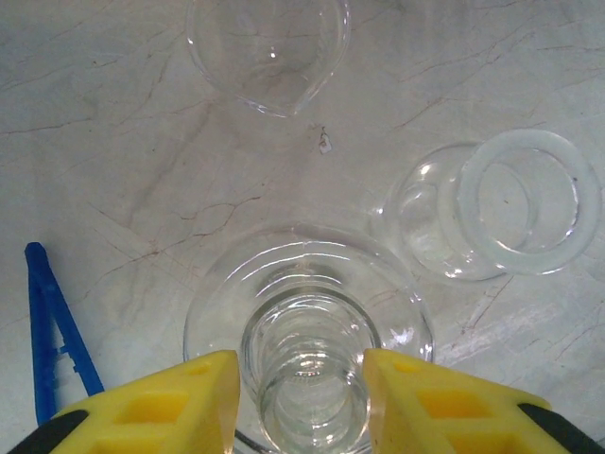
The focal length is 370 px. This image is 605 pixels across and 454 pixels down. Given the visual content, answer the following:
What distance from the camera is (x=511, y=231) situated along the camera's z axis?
162mm

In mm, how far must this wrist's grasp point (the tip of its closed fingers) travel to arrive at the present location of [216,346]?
75

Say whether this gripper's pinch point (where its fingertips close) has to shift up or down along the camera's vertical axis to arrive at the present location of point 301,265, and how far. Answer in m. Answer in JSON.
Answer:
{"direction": "up", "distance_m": 0.019}

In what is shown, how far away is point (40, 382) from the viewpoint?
15.4cm

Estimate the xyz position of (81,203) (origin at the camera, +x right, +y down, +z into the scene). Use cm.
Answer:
(-9.5, -1.1, 16.3)

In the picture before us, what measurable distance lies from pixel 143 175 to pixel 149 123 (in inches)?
0.93

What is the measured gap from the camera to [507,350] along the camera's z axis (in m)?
0.159

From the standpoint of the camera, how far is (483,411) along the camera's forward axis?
0.209 ft

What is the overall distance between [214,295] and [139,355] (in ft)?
0.135

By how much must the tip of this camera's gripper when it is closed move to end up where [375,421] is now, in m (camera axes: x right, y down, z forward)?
(0.017, 0.008, -0.011)

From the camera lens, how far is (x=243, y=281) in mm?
159

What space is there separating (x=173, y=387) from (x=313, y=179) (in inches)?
4.38

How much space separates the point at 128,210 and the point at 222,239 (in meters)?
0.044

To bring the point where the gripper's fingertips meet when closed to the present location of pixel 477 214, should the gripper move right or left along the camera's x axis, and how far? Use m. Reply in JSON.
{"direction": "right", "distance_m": 0.041}

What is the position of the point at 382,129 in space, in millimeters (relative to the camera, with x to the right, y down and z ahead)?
(38, -44, 165)

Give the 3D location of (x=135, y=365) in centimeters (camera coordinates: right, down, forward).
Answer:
(-6.9, 5.9, 15.8)

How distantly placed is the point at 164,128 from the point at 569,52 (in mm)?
187

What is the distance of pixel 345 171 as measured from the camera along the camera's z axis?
0.538ft

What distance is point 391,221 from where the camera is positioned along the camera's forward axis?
0.534 feet

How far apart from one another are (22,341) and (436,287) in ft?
0.593

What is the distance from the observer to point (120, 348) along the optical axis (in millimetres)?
159

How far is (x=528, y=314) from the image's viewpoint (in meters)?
0.160
